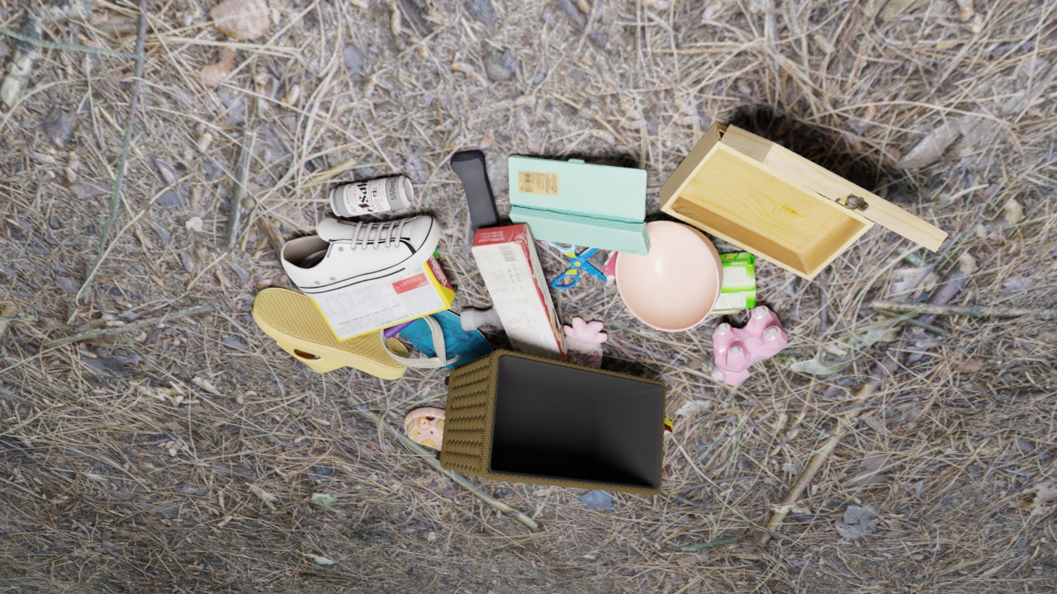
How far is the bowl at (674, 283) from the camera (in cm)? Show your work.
Opposite edges: (668, 220), (668, 332)
Actual span parallel to the image plane ≈ 15.2 cm
Apparent span = 332 - 220 = 112 px
Focal length ≈ 760 px
Depth = focal length × actual span / apparent span = 760 × 15.2 / 112 = 103.1 cm
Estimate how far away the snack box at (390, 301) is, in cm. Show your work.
Opposite edges: (324, 317), (447, 278)
Actual span parallel to the image plane ≈ 19.2 cm
Apparent span = √((447 - 324)² + (317 - 278)²) = 129 px
Depth = focal length × actual span / apparent span = 760 × 19.2 / 129 = 113.1 cm
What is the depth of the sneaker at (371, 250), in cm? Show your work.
Opposite edges: (283, 266), (438, 224)
Actual span parallel to the image plane ≈ 22.4 cm
Apparent span = √((438 - 283)² + (266 - 224)²) = 161 px
Depth = focal length × actual span / apparent span = 760 × 22.4 / 161 = 105.7 cm
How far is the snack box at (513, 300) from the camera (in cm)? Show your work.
Opposite edges: (499, 225), (540, 355)
Actual span parallel to the image plane ≈ 19.8 cm
Apparent span = √((540 - 499)² + (355 - 225)²) = 136 px
Depth = focal length × actual span / apparent span = 760 × 19.8 / 136 = 110.6 cm
